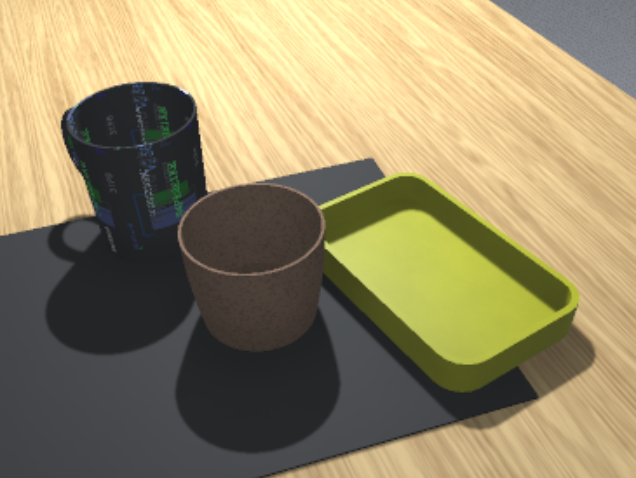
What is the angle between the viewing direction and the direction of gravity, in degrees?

50

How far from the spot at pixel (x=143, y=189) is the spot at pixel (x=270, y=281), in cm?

12.9

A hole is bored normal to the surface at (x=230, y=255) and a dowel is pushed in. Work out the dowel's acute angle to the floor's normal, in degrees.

82

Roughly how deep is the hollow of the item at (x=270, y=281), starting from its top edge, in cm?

6.5

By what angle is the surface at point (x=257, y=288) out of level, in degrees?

88

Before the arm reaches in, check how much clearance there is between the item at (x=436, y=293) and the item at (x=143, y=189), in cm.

7.6

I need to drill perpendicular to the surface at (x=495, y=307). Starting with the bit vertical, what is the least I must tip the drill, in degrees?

0

